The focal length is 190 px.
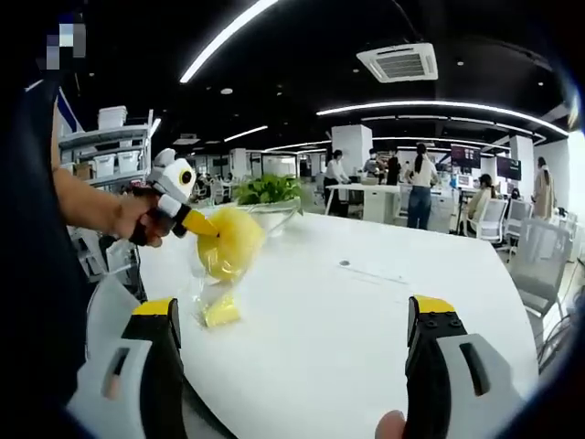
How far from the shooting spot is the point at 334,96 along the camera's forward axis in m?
3.384

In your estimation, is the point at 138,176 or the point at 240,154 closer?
the point at 138,176

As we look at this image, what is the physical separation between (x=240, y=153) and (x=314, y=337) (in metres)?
5.991

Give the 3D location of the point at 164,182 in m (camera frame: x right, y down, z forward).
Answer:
(-0.199, -0.053, 0.246)

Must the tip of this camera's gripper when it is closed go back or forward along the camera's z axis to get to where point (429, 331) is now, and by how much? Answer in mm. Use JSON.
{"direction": "back", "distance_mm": 67}

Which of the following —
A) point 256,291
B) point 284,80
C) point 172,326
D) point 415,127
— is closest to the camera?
point 172,326

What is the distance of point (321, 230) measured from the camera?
107.5cm

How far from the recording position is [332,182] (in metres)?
4.286

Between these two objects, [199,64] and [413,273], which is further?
[199,64]

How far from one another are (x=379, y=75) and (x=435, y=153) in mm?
4492

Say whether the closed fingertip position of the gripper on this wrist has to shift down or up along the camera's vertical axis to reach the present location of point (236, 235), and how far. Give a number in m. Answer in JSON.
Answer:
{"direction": "up", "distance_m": 0.034}

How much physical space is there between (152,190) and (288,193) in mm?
708

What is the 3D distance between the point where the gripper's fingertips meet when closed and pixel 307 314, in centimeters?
34.2

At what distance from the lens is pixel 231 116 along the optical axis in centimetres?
425.3

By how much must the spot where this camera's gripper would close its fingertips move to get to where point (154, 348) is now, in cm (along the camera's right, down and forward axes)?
(-7.0, 0.0, -7.8)

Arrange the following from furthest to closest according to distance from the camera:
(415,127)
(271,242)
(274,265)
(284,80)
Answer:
1. (415,127)
2. (284,80)
3. (271,242)
4. (274,265)

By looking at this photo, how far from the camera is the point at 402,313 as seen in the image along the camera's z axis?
1.234ft

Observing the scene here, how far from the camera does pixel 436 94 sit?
2.366 m

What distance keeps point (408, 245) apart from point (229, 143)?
20.465 feet

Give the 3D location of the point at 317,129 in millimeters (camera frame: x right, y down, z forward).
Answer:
(740, -2754, 5613)

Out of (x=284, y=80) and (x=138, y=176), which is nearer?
(x=138, y=176)

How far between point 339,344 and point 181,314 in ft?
1.263

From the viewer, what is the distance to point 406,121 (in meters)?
4.379

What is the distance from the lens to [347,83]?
2783 mm

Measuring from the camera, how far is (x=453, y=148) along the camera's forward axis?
215.1 centimetres

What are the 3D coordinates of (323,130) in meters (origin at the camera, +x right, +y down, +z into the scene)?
(0.921, -2.750, 5.655)

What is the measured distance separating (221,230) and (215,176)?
20.440 feet
